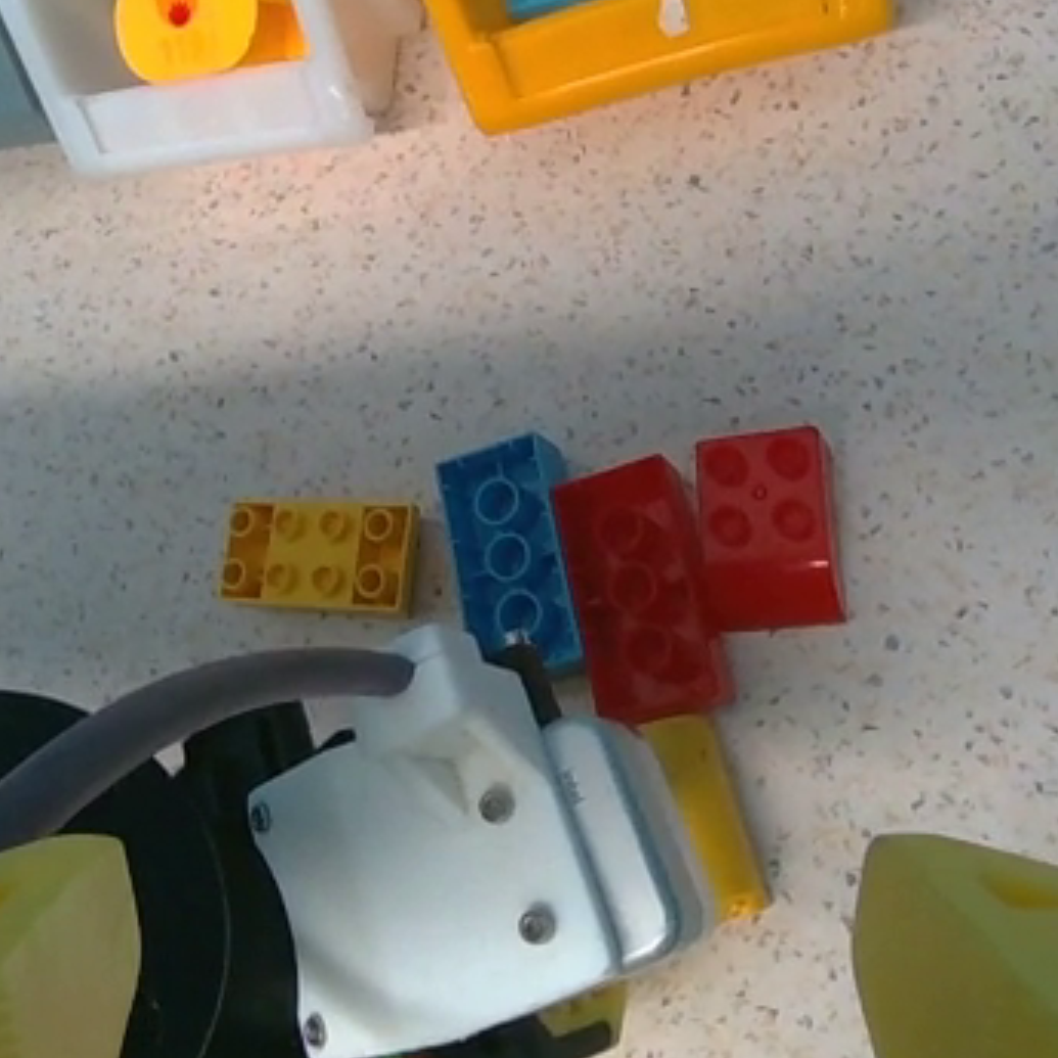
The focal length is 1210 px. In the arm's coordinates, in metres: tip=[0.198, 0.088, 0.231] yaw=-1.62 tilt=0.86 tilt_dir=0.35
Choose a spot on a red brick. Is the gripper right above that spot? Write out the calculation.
Red brick: pixel (645, 584)
Going straight down, the gripper lands at: (879, 855)
Offset right in the picture ≈ -0.049 m
Offset up in the picture ≈ 0.067 m
Picture right, in the arm's axes = (cos(yaw), sin(yaw)) = (cos(-1.62), sin(-1.62)) = (-0.049, -0.999)
Picture up, in the arm's axes = (-sin(yaw), cos(yaw)) = (0.999, -0.049)
Move = offset right * picture right + offset up * picture up = -0.049 * (-0.049, -0.999) + 0.067 * (0.999, -0.049) = (0.069, 0.046) m
Target = tip + move = (0.198, 0.088) + (0.069, 0.046) = (0.267, 0.134) m
Length of the move = sqrt(0.069^2 + 0.046^2) = 0.083 m
Lined up (within 0.02 m)? 0.083 >= 0.02, so no
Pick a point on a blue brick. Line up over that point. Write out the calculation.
Blue brick: pixel (507, 550)
Going straight down, the gripper lands at: (879, 855)
Offset right in the picture ≈ -0.087 m
Offset up in the picture ≈ 0.080 m
Picture right, in the arm's axes = (cos(yaw), sin(yaw)) = (cos(-1.62), sin(-1.62)) = (-0.049, -0.999)
Picture up, in the arm's axes = (-sin(yaw), cos(yaw)) = (0.999, -0.049)
Move = offset right * picture right + offset up * picture up = -0.087 * (-0.049, -0.999) + 0.080 * (0.999, -0.049) = (0.084, 0.083) m
Target = tip + move = (0.198, 0.088) + (0.084, 0.083) = (0.282, 0.171) m
Length of the move = sqrt(0.084^2 + 0.083^2) = 0.118 m
Lined up before moving (within 0.02 m)? 0.118 >= 0.02, so no
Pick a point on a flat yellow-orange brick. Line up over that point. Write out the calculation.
Flat yellow-orange brick: pixel (320, 556)
Going straight down, the gripper lands at: (879, 855)
Offset right in the picture ≈ -0.147 m
Offset up in the picture ≈ 0.085 m
Picture right, in the arm's axes = (cos(yaw), sin(yaw)) = (cos(-1.62), sin(-1.62)) = (-0.049, -0.999)
Picture up, in the arm's axes = (-sin(yaw), cos(yaw)) = (0.999, -0.049)
Move = offset right * picture right + offset up * picture up = -0.147 * (-0.049, -0.999) + 0.085 * (0.999, -0.049) = (0.092, 0.143) m
Target = tip + move = (0.198, 0.088) + (0.092, 0.143) = (0.290, 0.231) m
Length of the move = sqrt(0.092^2 + 0.143^2) = 0.170 m
Lined up before moving (within 0.02 m)? 0.170 >= 0.02, so no
